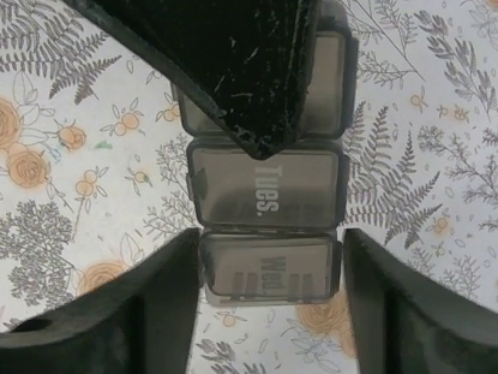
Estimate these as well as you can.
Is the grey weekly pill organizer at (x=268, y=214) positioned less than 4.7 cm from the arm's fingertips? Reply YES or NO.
YES
